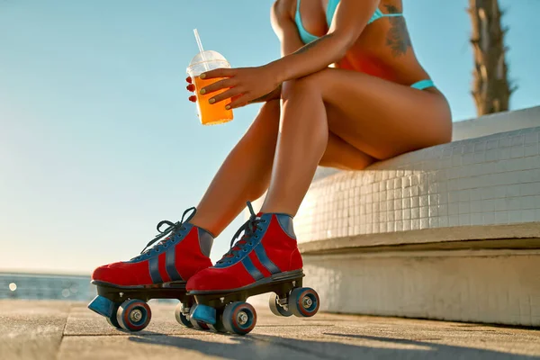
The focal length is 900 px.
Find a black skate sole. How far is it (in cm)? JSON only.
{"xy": [251, 290], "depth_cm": 171.9}
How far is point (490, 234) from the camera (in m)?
2.058
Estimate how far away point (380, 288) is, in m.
2.483
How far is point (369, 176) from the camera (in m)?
2.318
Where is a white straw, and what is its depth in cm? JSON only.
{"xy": [201, 48], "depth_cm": 192.7}
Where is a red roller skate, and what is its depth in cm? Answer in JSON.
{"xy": [253, 277], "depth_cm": 172.0}
